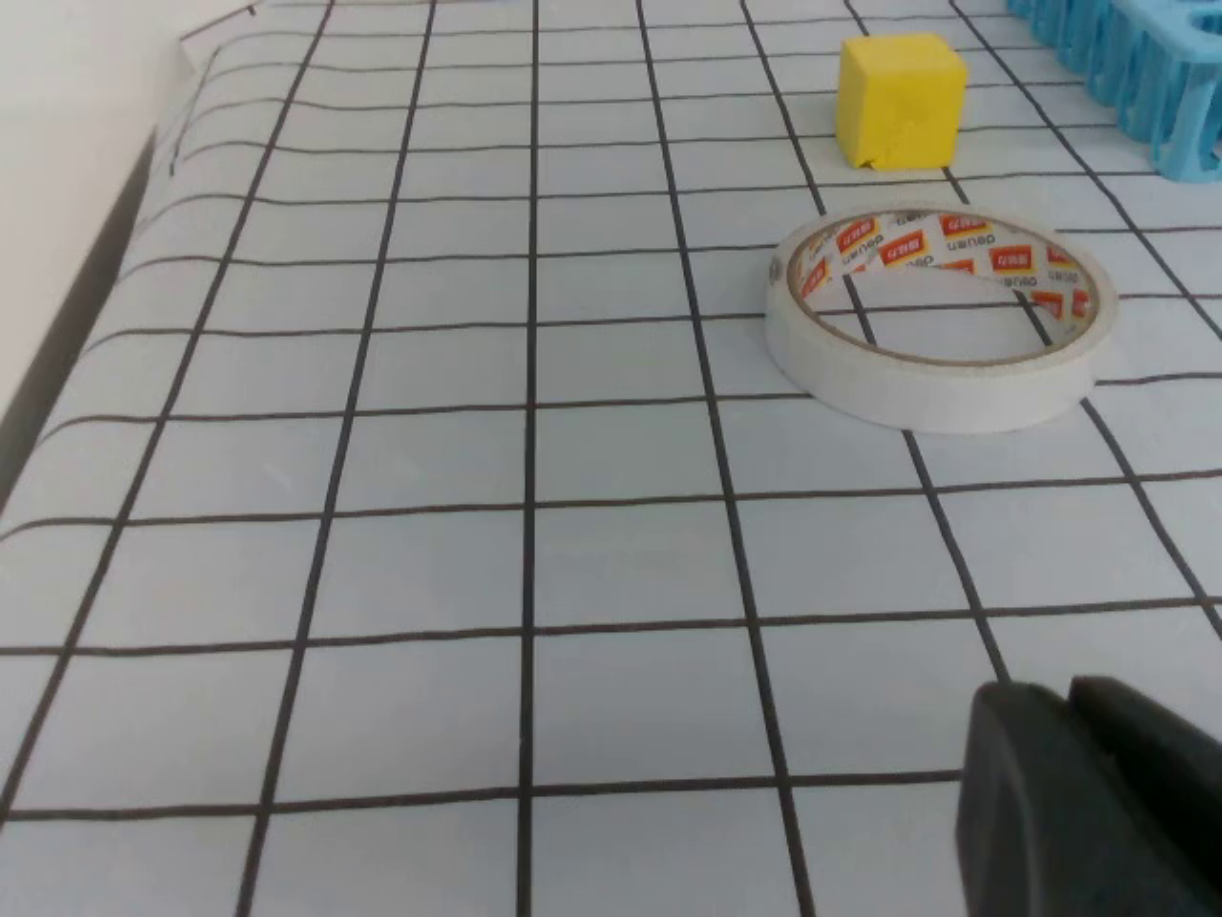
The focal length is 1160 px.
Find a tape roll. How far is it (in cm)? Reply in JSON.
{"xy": [884, 386], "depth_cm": 30.9}
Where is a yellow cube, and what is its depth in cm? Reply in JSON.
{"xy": [902, 81], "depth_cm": 41.3}
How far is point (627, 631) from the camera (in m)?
0.258
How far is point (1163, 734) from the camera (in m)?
0.099
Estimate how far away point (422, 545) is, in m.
0.281
